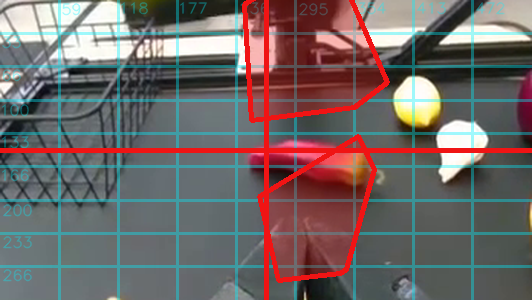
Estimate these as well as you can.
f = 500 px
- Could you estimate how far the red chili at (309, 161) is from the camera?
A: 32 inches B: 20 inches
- B
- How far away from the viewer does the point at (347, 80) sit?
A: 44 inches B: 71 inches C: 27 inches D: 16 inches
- C
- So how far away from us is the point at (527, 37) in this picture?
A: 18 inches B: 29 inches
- B
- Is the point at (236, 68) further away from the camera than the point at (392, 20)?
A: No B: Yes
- A
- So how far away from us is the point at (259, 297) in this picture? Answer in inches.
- 3 inches
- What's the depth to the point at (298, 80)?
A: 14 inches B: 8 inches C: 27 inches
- C
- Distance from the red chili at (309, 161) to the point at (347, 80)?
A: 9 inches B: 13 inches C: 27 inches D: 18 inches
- A
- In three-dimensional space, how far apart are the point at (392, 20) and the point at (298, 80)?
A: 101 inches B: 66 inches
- A
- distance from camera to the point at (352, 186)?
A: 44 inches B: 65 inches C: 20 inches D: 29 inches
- C
